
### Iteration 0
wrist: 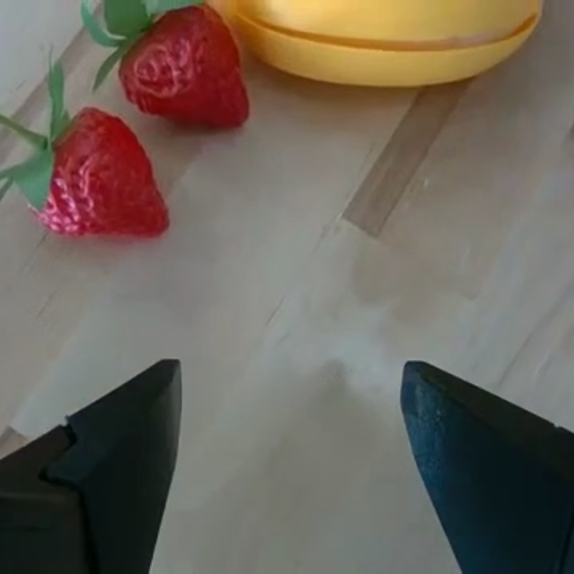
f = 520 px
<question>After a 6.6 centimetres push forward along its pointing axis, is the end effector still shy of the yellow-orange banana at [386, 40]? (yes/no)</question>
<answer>No.</answer>

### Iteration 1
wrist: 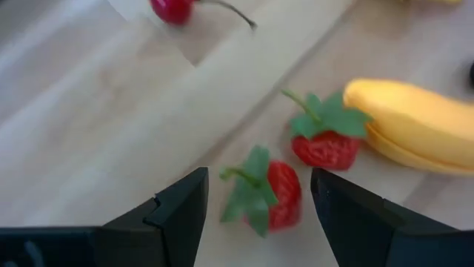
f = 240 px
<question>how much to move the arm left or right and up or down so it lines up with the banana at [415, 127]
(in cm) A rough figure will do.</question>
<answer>right 7, up 2</answer>
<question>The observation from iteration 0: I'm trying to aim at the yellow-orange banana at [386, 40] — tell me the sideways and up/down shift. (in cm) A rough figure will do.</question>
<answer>right 2, up 7</answer>

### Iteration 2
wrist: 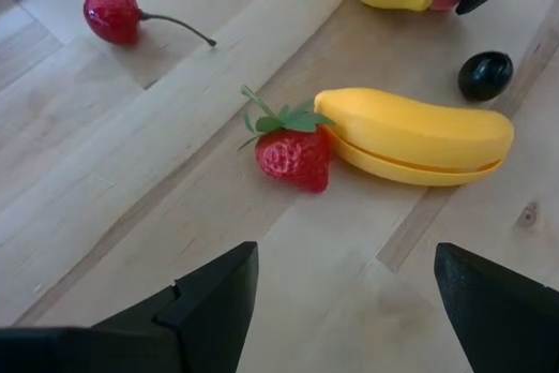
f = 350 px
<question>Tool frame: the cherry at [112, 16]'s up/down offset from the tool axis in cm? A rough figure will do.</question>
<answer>up 8</answer>
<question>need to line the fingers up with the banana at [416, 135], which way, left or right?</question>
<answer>right</answer>

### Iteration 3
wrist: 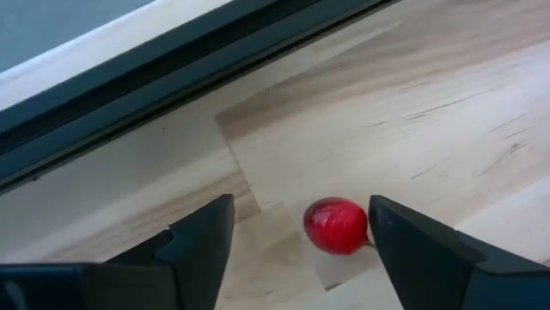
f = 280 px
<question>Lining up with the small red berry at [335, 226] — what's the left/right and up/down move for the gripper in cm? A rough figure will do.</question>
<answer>right 1, down 0</answer>
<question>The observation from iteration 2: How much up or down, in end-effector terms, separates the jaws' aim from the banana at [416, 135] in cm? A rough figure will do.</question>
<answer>up 3</answer>
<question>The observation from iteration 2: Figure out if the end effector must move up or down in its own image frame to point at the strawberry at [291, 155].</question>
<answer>up</answer>
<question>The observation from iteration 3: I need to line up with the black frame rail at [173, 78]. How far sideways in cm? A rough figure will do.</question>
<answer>left 5</answer>
